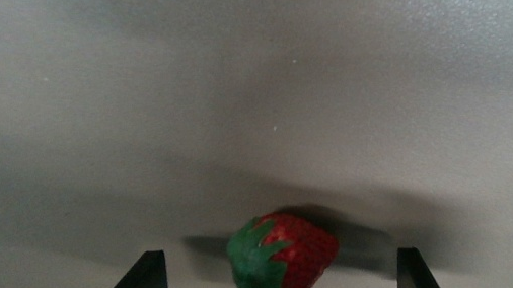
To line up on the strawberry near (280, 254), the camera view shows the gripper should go up.
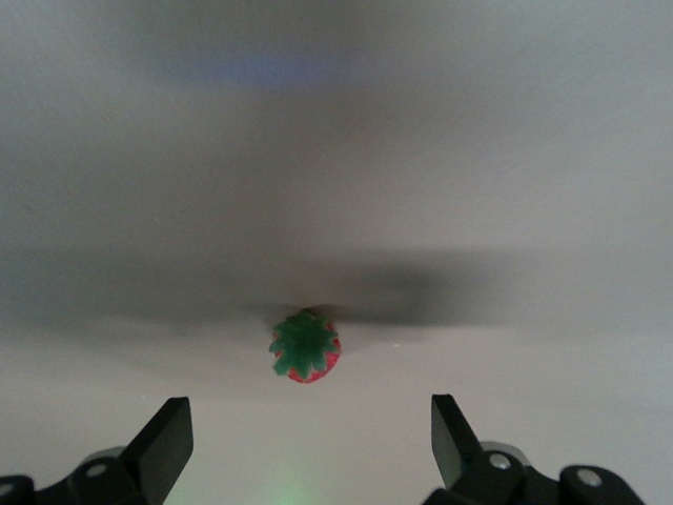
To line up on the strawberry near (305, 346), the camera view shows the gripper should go up.
